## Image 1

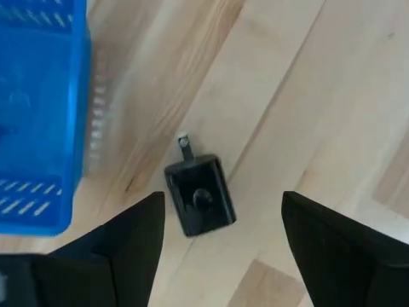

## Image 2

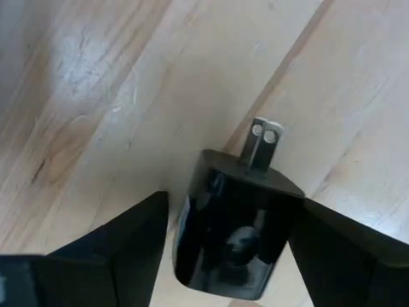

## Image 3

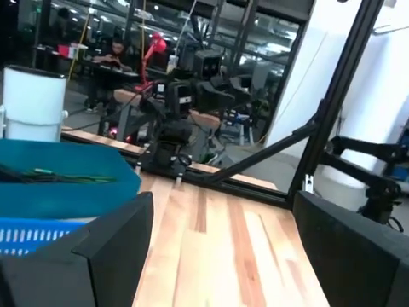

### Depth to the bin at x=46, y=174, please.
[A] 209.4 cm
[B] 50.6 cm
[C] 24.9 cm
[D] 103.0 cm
B

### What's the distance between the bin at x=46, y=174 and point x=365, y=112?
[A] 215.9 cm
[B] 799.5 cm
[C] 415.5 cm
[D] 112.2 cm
C

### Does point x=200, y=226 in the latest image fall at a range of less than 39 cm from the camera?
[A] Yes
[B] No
B

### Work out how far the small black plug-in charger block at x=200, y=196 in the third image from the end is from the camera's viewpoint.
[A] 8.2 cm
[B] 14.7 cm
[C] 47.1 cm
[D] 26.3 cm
B

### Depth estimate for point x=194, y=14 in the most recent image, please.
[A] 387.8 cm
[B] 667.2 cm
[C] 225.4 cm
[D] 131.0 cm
A

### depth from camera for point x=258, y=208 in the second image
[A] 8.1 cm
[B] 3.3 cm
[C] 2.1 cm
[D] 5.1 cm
A

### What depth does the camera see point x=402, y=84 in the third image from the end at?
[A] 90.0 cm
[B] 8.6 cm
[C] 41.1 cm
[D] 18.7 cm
D

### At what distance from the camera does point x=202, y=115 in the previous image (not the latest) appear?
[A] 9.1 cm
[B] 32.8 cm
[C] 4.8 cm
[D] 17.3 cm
A

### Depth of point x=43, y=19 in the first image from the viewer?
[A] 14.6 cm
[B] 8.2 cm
A

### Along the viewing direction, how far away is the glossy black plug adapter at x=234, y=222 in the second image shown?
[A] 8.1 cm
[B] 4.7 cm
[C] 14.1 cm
A

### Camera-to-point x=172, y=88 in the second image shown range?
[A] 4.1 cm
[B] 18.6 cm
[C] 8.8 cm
C

